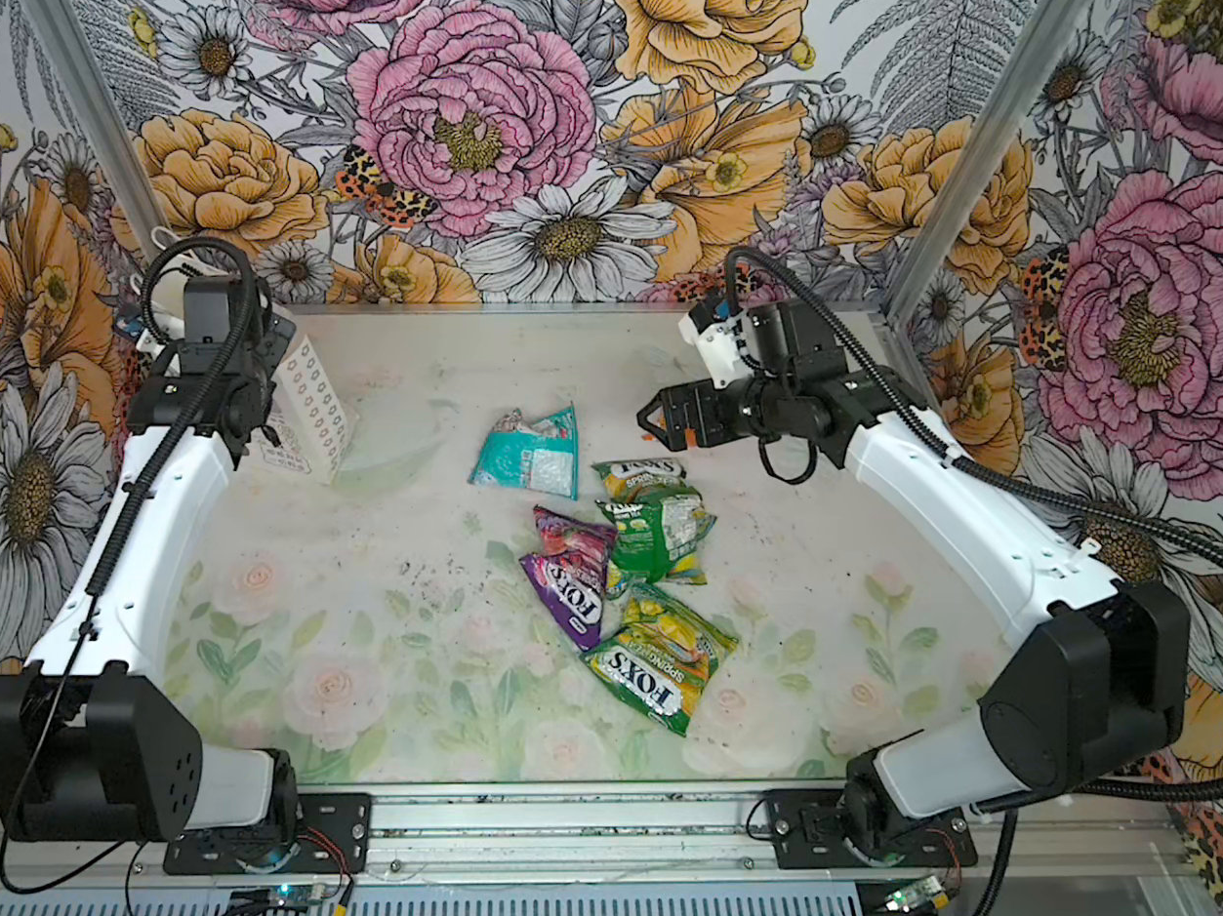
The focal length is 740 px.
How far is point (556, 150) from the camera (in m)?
1.05
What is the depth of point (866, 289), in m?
1.26
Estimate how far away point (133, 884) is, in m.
0.71
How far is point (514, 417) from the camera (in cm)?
103.2
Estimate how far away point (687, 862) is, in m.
0.75
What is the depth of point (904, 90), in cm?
98.8
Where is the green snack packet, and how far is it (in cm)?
(659, 531), 86.6 cm
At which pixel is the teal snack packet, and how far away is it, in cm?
(518, 452), 99.1 cm
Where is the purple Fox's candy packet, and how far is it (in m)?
(571, 561), 0.897 m
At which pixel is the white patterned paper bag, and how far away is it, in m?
(310, 423), 0.907 m
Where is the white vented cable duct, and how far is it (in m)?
(831, 913), 0.717 m
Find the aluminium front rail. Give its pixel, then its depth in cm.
(419, 835), 76.9 cm
